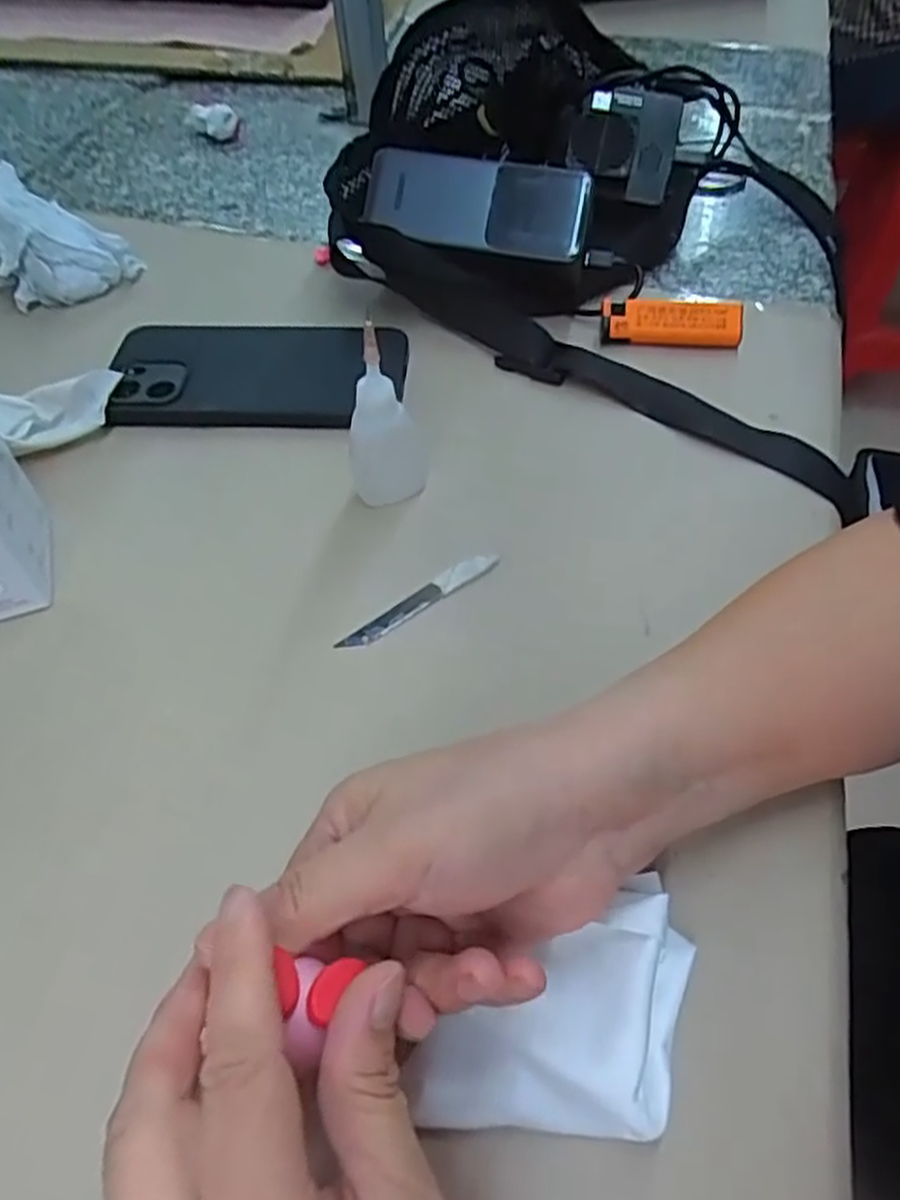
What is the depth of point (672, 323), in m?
0.436
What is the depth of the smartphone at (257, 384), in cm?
43.1
